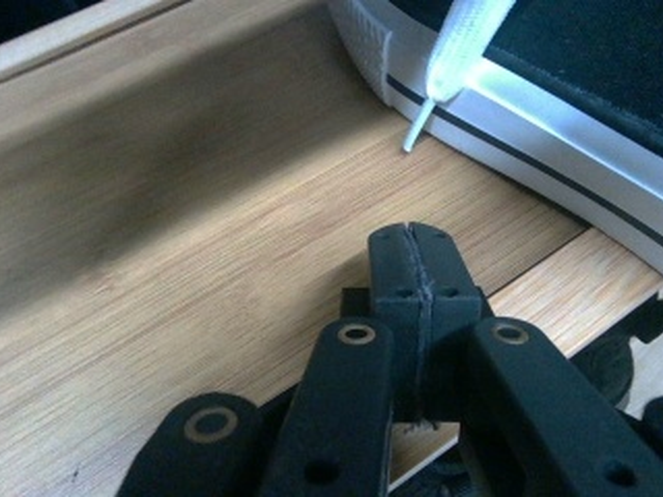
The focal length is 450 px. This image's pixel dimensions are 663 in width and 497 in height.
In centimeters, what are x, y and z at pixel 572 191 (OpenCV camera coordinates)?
(6.0, -1.4, 10.7)

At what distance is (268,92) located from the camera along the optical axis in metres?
0.16

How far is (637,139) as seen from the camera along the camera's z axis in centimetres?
9.1

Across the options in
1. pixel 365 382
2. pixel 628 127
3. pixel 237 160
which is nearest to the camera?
pixel 365 382

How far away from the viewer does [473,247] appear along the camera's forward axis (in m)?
0.12

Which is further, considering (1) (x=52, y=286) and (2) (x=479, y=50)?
(1) (x=52, y=286)

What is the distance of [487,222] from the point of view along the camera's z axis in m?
0.12

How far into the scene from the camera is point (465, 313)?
0.07m

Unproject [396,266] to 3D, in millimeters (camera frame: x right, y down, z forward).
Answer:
(13, 3, 85)

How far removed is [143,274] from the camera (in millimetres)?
131

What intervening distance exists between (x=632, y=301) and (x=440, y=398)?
5.5 centimetres

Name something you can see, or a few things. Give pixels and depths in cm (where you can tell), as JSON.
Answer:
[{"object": "rack shelf", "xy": [162, 257], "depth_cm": 13.3}, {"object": "black sneaker", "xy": [653, 114]}]

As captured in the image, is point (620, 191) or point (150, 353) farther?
point (150, 353)

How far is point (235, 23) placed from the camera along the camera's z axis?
0.19 meters

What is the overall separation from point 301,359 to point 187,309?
0.04 meters

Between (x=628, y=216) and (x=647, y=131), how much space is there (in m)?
0.02

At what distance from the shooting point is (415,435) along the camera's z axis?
0.268 feet

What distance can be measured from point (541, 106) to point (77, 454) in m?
0.14
